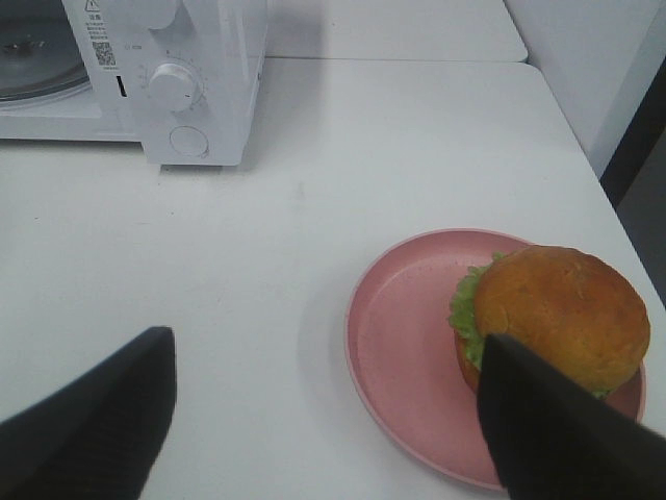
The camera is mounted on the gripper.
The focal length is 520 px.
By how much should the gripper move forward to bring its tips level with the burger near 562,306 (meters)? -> Approximately 0.174 m.
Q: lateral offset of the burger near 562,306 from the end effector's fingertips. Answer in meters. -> 0.133 m right, more or less.
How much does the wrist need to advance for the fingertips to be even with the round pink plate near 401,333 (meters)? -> Around 0.246 m forward.
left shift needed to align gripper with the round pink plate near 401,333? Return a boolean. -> false
